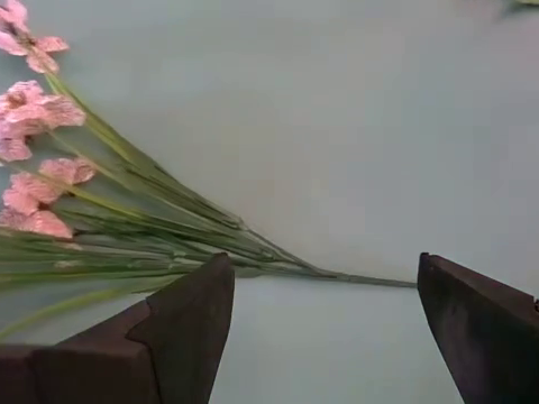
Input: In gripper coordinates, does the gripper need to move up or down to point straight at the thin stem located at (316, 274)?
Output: Down
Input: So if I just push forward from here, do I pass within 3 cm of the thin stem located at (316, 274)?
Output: No
